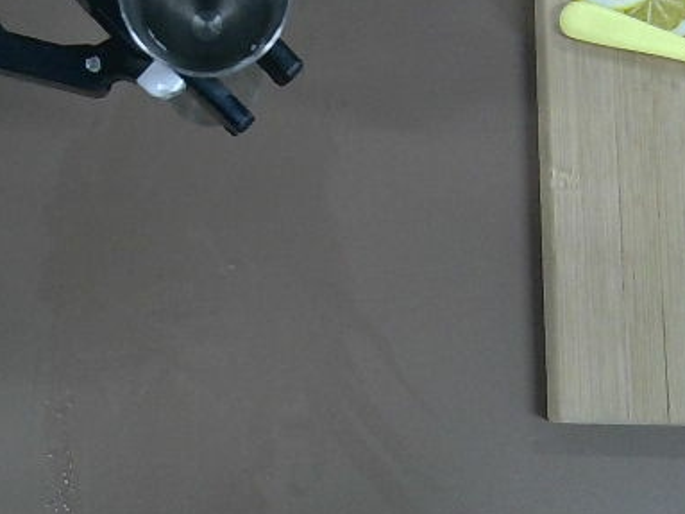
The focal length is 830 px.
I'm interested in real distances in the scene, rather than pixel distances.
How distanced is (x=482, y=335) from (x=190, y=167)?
207 millimetres

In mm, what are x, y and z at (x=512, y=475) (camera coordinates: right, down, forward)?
(99, 128, 490)

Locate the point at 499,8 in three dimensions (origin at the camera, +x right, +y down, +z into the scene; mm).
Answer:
(99, -158, 557)

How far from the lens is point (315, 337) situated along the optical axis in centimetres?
49.8

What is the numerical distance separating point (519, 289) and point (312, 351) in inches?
5.19

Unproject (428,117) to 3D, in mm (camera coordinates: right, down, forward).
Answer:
(53, -87, 536)

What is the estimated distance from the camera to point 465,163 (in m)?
0.531

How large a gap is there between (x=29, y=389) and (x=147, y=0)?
0.308 metres

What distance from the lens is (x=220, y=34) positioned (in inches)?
9.65

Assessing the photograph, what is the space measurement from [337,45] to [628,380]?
270mm

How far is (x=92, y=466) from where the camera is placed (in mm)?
468

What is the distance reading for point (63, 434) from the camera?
0.471 metres

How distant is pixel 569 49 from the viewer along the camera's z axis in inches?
21.08

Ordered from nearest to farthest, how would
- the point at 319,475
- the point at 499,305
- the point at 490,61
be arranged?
the point at 319,475, the point at 499,305, the point at 490,61

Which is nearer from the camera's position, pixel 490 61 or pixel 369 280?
pixel 369 280

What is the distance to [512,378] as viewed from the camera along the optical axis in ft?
1.651

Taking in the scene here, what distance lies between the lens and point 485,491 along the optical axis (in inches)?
19.16

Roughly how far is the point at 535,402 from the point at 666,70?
0.218 metres

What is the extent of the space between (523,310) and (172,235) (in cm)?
21.8

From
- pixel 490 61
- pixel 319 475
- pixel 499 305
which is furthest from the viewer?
pixel 490 61

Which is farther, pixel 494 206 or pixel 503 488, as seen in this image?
pixel 494 206

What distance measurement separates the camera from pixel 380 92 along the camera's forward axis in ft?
1.763
